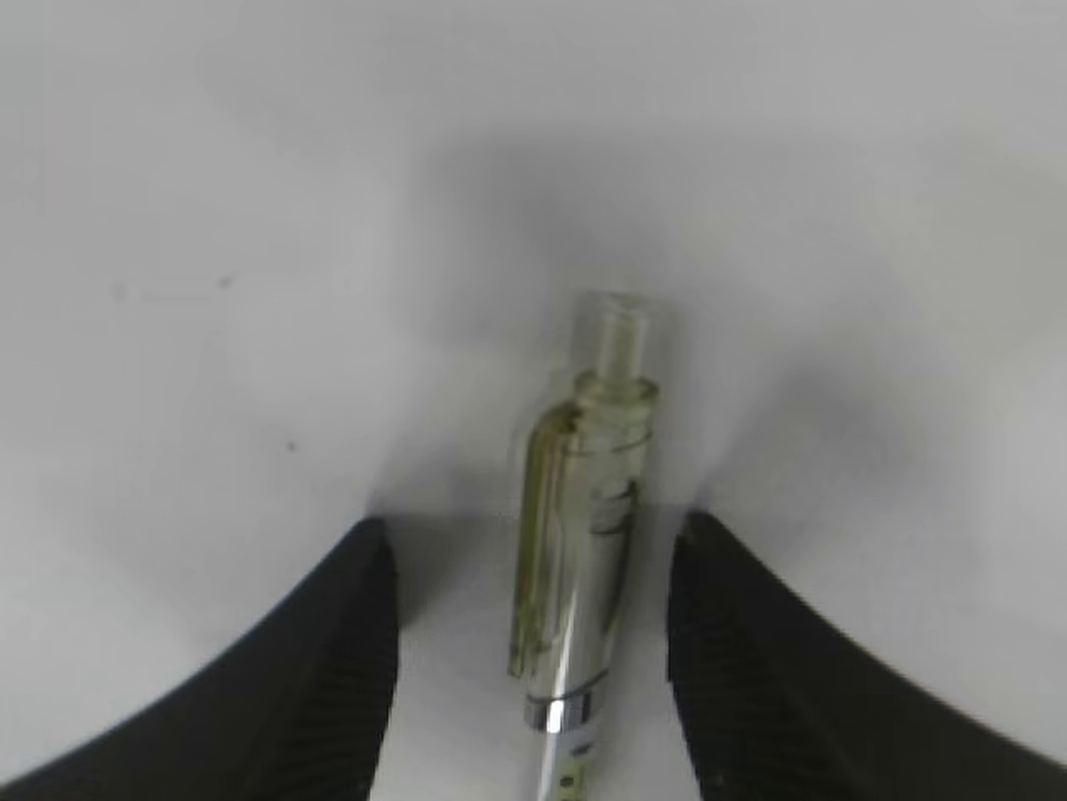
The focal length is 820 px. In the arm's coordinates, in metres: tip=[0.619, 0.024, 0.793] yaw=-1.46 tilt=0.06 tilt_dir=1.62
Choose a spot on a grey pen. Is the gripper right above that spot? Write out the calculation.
Grey pen: pixel (587, 449)
Spot straight below the gripper: (528, 540)
Offset right in the picture ~ 0.007 m
Offset up in the picture ~ 0.021 m
Picture right, in the arm's axes = (cos(yaw), sin(yaw)) = (cos(-1.46), sin(-1.46)) = (0.111, -0.994)
Picture up, in the arm's axes = (-sin(yaw), cos(yaw)) = (0.994, 0.111)
Move = offset right * picture right + offset up * picture up = 0.007 * (0.111, -0.994) + 0.021 * (0.994, 0.111) = (0.022, -0.005) m
New position = tip + move = (0.619, 0.024) + (0.022, -0.005) = (0.641, 0.019) m
Distance to move = sqrt(0.022**2 + (-0.005)**2) = 0.023 m
Lined up (within 0.02 m)? 0.023 >= 0.02, so no
